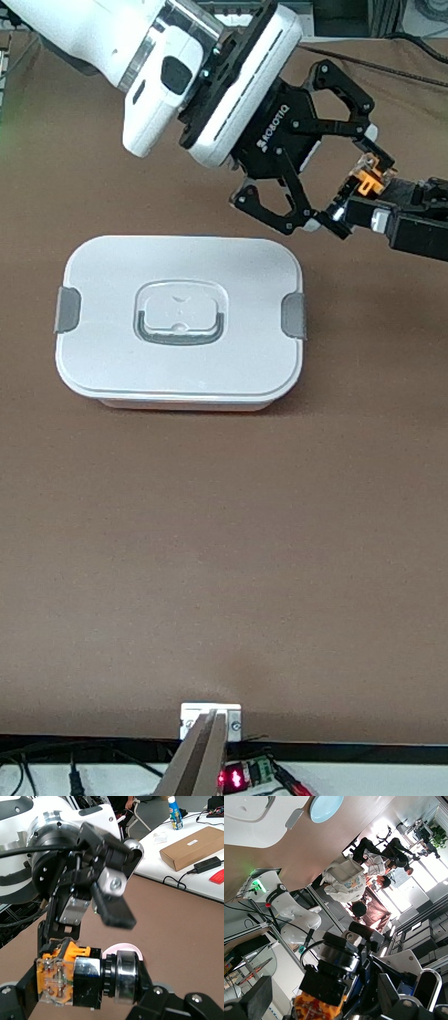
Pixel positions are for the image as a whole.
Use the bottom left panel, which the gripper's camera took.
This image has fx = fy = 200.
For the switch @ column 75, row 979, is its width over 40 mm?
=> No.
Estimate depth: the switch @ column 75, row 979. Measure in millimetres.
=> Its depth is about 123 mm.
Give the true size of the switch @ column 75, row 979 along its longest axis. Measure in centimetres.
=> About 3.1 cm.
